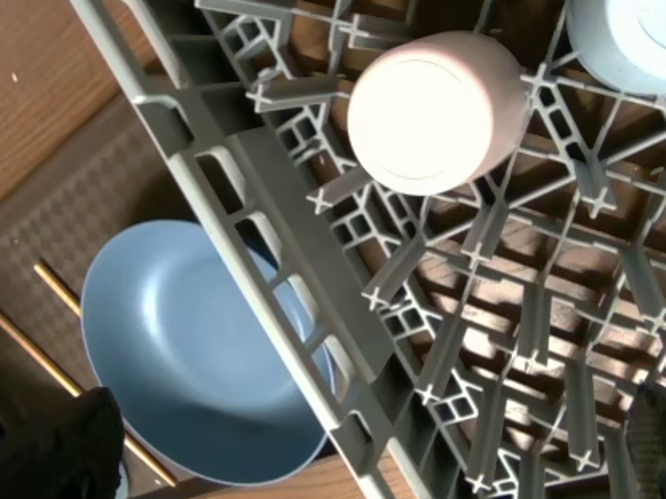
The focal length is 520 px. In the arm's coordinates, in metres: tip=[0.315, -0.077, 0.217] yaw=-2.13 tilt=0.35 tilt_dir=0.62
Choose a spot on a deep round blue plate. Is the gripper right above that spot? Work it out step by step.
Deep round blue plate: pixel (183, 355)
Where the gripper would land: (489, 194)
Gap right in the picture ~ -0.232 m
Gap up in the picture ~ -0.151 m
Picture right, in the arm's axes = (cos(yaw), sin(yaw)) = (cos(-2.13), sin(-2.13)) = (-0.531, -0.848)
Picture up, in the arm's axes = (-sin(yaw), cos(yaw)) = (0.848, -0.531)
Move = gap right * picture right + gap up * picture up = -0.232 * (-0.531, -0.848) + (-0.151) * (0.848, -0.531) = (-0.005, 0.277) m
New position = tip + move = (0.315, -0.077) + (-0.005, 0.277) = (0.310, 0.200) m
Distance to move = sqrt((-0.005)**2 + 0.277**2) = 0.277 m
Lined up (within 0.02 m)? 0.277 >= 0.02, so no
